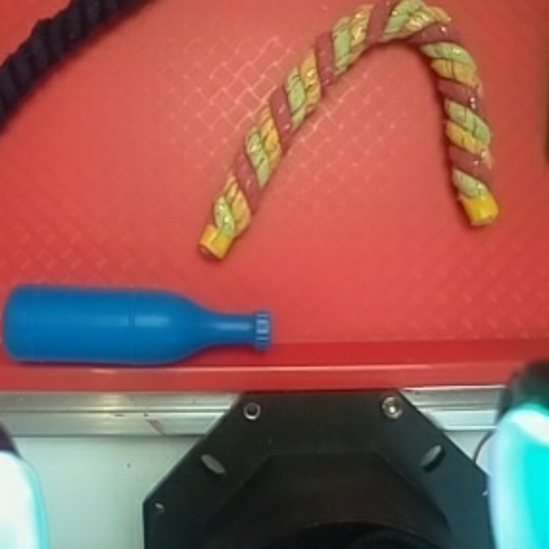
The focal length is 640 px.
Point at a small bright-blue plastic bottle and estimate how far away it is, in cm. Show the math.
Pixel: (131, 329)
Edge pixels: (2, 323), (271, 333)
Size in pixels = √((271 - 2)² + (333 - 323)²) = 269 px
Physical size ≈ 10.6 cm
Depth = focal length · physical size / size in pixels = 640 · 10.6 / 269 = 25.2 cm
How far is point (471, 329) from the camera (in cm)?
27.5
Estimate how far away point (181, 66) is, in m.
0.28
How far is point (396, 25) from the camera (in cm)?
27.2
